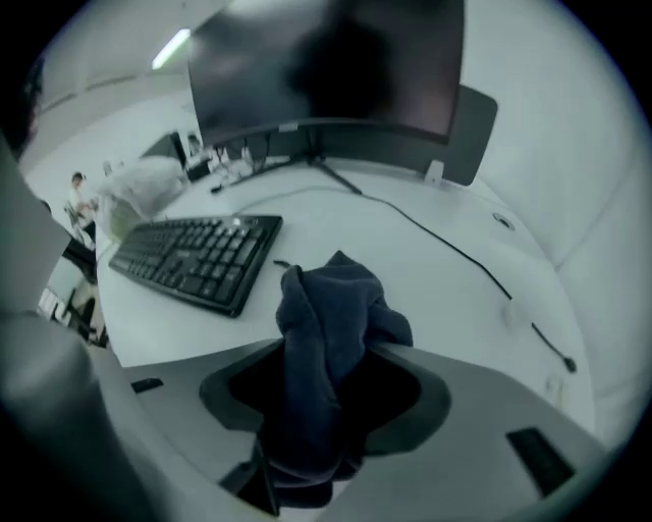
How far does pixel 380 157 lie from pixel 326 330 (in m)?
0.422

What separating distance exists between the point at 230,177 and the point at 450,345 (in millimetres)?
615

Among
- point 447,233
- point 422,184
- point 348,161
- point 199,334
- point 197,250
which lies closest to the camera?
point 199,334

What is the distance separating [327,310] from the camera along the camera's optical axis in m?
0.099

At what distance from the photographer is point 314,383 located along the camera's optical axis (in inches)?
2.82

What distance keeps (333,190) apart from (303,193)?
59 mm

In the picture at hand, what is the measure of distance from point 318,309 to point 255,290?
89 mm

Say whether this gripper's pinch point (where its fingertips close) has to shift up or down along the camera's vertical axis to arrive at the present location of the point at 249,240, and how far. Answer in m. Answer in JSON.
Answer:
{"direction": "up", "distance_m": 0.080}

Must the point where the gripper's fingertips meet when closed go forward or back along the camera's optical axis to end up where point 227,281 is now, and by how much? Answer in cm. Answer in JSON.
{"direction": "forward", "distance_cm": 3.1}

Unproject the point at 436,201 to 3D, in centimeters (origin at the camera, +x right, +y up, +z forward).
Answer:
(22.5, 12.3, 25.7)

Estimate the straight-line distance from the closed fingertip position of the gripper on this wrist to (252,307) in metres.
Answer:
0.074

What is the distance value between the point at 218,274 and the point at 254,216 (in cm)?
9.7

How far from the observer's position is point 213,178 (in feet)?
1.412

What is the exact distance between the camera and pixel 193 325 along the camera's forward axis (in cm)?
12.6

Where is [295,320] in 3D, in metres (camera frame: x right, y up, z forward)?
(-0.019, -0.039, 0.097)

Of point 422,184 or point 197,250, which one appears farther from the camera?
point 422,184

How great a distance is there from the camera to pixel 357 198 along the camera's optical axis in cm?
26.0

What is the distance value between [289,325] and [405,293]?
11.9 centimetres

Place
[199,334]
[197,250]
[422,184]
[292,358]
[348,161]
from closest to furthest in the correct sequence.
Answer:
[292,358] < [199,334] < [197,250] < [422,184] < [348,161]

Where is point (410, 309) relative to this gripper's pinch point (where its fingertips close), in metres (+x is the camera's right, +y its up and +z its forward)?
(0.091, 0.007, 0.029)

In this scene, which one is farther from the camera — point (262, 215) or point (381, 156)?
point (381, 156)

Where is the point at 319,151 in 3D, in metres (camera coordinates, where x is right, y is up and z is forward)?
(-0.015, 0.310, 0.373)

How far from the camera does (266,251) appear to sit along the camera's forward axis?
176 mm

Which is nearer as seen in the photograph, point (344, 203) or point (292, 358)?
point (292, 358)

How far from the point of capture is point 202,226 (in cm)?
19.3

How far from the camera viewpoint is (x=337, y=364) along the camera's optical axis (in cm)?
8.0

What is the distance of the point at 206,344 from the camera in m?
0.116
